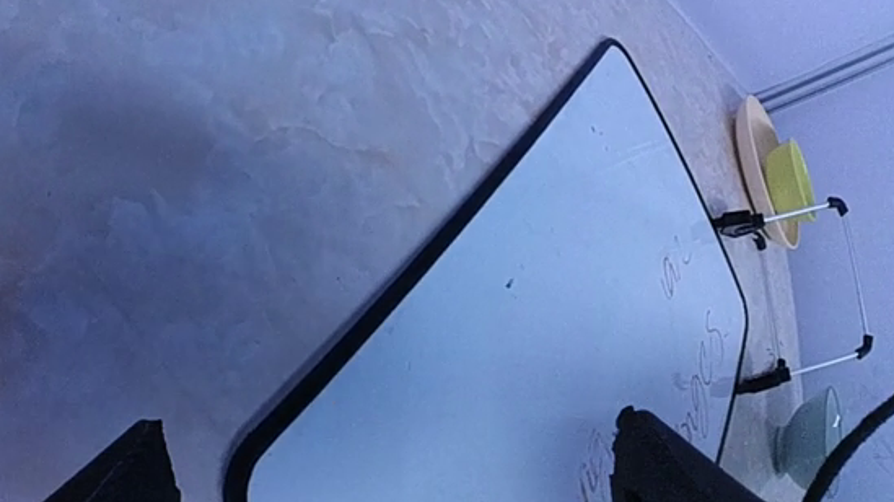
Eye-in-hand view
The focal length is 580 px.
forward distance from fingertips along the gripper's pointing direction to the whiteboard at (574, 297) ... 6.3 inches
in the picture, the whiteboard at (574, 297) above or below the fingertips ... Above
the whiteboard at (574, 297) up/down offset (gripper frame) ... 3.8 inches down
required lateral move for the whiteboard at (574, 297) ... Right
